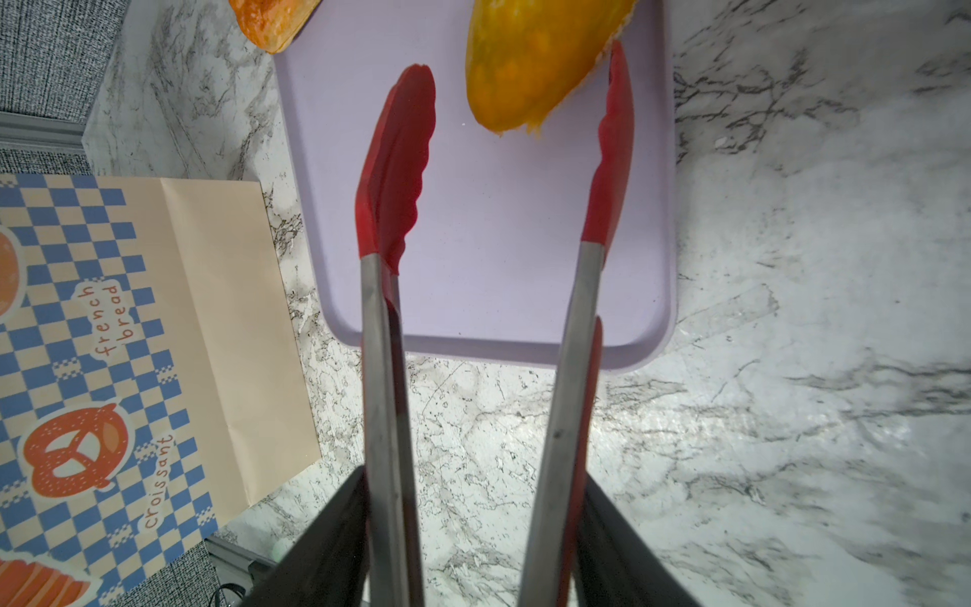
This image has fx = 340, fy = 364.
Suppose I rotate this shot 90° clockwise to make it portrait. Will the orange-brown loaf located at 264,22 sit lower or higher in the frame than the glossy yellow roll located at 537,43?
Higher
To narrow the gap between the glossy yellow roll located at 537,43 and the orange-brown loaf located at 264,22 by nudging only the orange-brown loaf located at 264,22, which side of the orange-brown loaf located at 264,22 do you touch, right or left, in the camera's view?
Left
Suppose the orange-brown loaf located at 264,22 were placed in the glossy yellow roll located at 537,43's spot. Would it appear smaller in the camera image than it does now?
No
